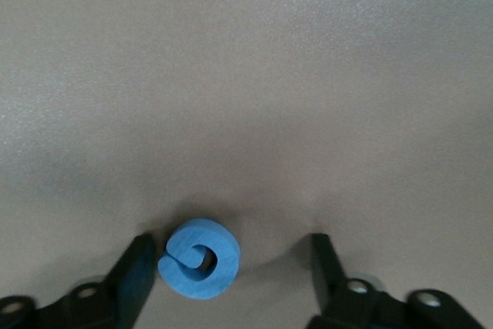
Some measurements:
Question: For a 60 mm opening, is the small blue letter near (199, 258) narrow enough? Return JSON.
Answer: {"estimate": true}

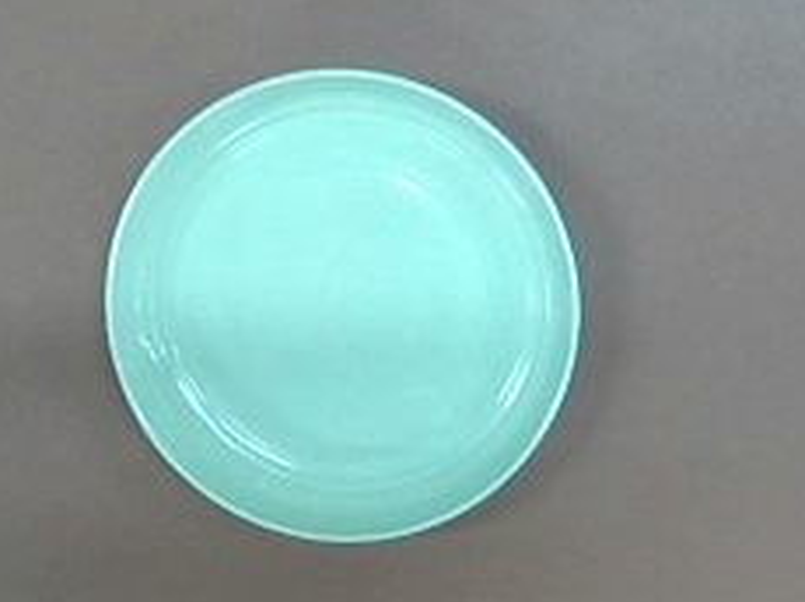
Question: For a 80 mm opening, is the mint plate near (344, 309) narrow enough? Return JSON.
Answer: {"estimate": false}

